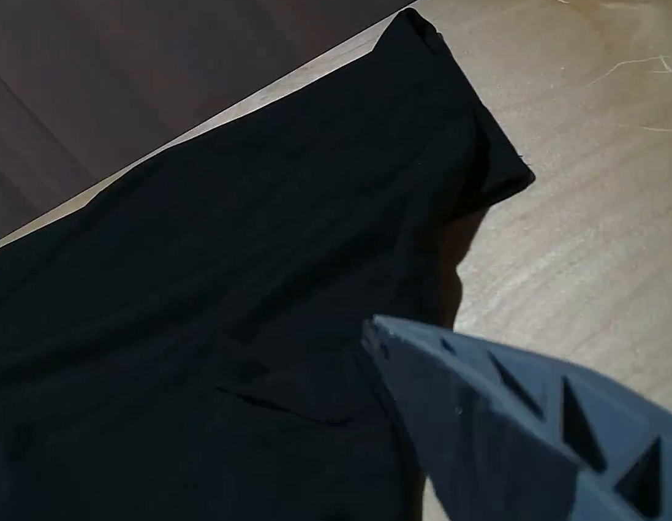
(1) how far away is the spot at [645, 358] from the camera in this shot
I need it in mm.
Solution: Approx. 184 millimeters
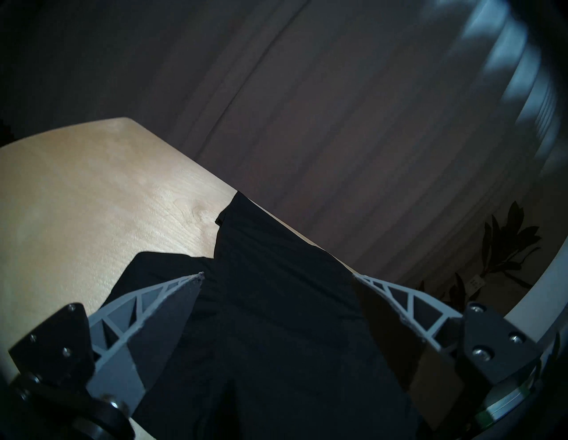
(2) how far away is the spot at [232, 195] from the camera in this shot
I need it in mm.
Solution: Approx. 497 millimeters
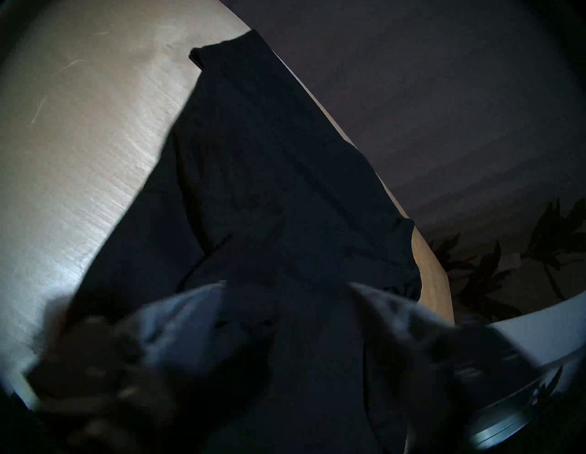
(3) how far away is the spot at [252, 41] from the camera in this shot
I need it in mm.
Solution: Approx. 267 millimeters
